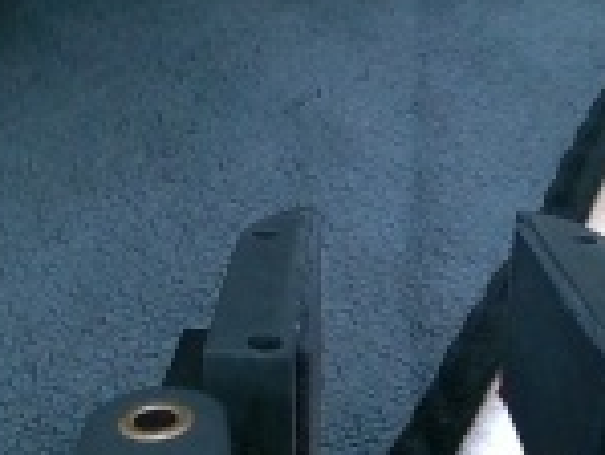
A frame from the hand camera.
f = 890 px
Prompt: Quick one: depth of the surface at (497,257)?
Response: ~16.6 centimeters

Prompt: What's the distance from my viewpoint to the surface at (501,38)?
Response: ~20.3 centimeters

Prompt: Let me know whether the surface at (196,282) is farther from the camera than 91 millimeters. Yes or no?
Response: yes

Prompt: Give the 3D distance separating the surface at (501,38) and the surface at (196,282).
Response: ~9.4 centimeters

